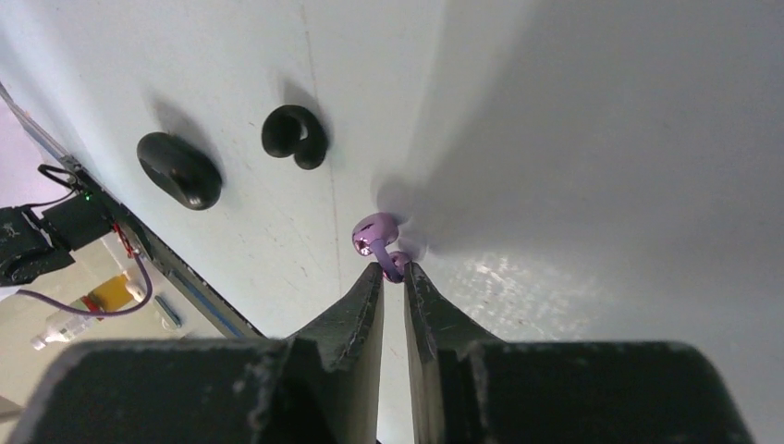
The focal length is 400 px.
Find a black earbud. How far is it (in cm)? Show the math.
Position in the image: (292, 129)
Endpoints: (265, 122), (326, 147)
Size in pixels = sqrt((326 - 265)^2 + (147 - 122)^2) = 66 px
True size ≈ 2.5 cm
Distance = focal length * true size / size in pixels = 400 * 2.5 / 66 = 15.2 cm
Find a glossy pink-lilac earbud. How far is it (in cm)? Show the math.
Position in the image: (373, 235)
Endpoints: (368, 217), (394, 282)
Size in pixels = sqrt((394 - 368)^2 + (282 - 217)^2) = 70 px
True size ≈ 2.8 cm
Distance = focal length * true size / size in pixels = 400 * 2.8 / 70 = 16.0 cm
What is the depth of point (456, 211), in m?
0.13
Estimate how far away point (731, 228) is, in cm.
8.2
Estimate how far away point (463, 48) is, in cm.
9.7
